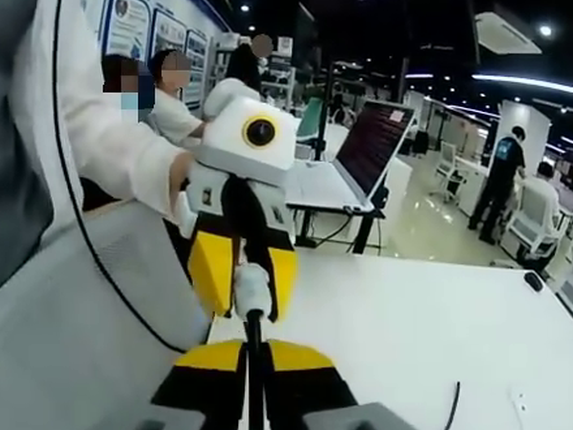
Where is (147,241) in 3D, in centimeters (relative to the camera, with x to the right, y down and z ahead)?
(-17.8, 3.4, 32.1)

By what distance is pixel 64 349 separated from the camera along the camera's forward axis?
0.559 feet

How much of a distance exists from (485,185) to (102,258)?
401.5 cm

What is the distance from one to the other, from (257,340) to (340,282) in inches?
19.37

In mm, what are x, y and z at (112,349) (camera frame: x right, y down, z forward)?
(-185, 148, 228)

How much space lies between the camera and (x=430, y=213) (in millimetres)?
3534

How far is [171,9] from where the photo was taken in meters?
2.298

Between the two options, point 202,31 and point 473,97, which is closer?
point 202,31

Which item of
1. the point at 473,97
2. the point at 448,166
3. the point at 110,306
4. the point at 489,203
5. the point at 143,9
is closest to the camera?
the point at 110,306

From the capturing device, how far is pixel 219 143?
0.206 m

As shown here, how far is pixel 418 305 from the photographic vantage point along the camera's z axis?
542 mm

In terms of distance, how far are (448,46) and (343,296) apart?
21.28 inches

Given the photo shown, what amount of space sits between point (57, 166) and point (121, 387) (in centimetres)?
24.8

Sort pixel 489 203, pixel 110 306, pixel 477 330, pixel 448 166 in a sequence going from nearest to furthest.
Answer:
pixel 110 306
pixel 477 330
pixel 489 203
pixel 448 166

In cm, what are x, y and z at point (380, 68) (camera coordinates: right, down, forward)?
(182.6, -272.4, 442.0)

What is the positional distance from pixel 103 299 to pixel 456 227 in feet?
12.833

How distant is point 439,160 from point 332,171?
14.604 feet

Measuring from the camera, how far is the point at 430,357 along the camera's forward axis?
15.97 inches

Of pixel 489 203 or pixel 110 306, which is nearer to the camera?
pixel 110 306

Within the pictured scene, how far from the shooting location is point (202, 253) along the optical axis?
0.141 m

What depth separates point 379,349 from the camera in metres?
0.420

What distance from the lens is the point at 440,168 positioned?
4247mm

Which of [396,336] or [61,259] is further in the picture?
[396,336]
